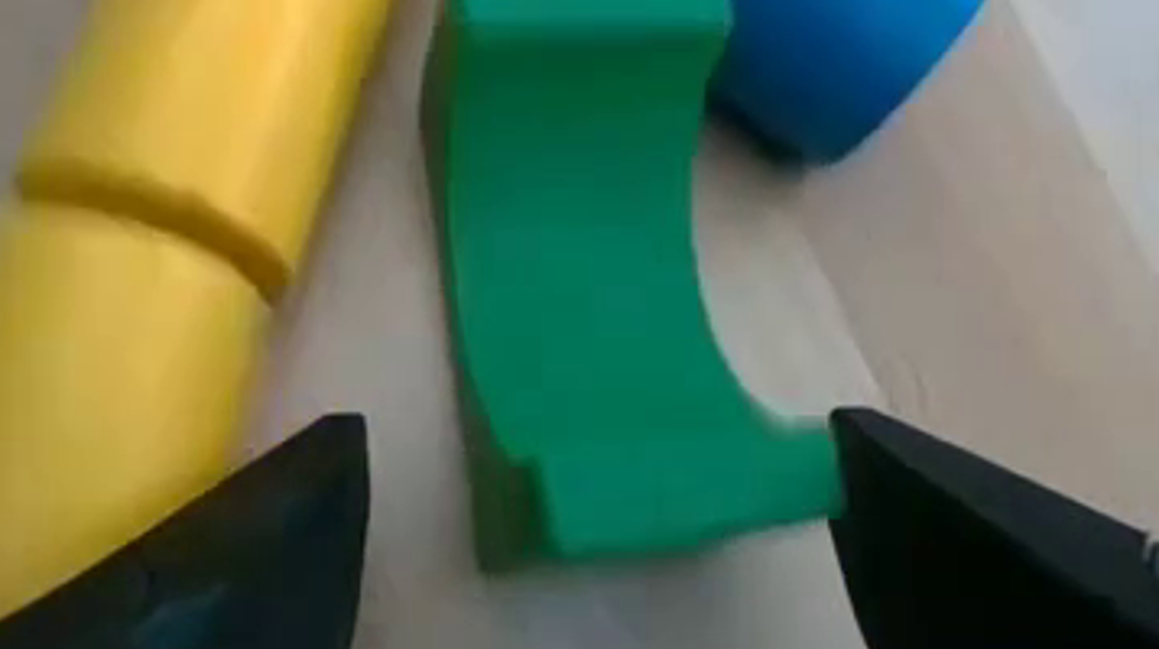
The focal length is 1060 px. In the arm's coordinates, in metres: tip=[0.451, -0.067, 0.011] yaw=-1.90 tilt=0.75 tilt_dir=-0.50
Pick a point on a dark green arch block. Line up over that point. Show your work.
Dark green arch block: pixel (631, 462)
Where the gripper would land: (587, 468)
Offset right in the picture ≈ 0.001 m
Offset up in the picture ≈ -0.003 m
Picture right, in the arm's axes = (cos(yaw), sin(yaw)) = (cos(-1.90), sin(-1.90)) = (-0.323, -0.946)
Picture up, in the arm's axes = (-sin(yaw), cos(yaw)) = (0.946, -0.323)
Move = offset right × picture right + offset up × picture up = 0.001 × (-0.323, -0.946) + (-0.003) × (0.946, -0.323) = (-0.003, 0.000) m
Goal = tip + move = (0.451, -0.067) + (-0.003, 0.000) = (0.448, -0.067) m
Distance to move = √((-0.003)² + 0.000²) = 0.003 m
Already lined up (within 0.02 m)? 0.003 < 0.02, so yes
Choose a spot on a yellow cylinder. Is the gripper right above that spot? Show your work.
Yellow cylinder: pixel (134, 254)
Where the gripper would land: (587, 468)
Offset right in the picture ≈ -0.044 m
Offset up in the picture ≈ 0.014 m
Picture right, in the arm's axes = (cos(yaw), sin(yaw)) = (cos(-1.90), sin(-1.90)) = (-0.323, -0.946)
Picture up, in the arm's axes = (-sin(yaw), cos(yaw)) = (0.946, -0.323)
Move = offset right × picture right + offset up × picture up = -0.044 × (-0.323, -0.946) + 0.014 × (0.946, -0.323) = (0.027, 0.037) m
Goal = tip + move = (0.451, -0.067) + (0.027, 0.037) = (0.478, -0.030) m
Distance to move = √(0.027² + 0.037²) = 0.046 m
Lined up (within 0.02 m)? 0.046 ≥ 0.02, so no
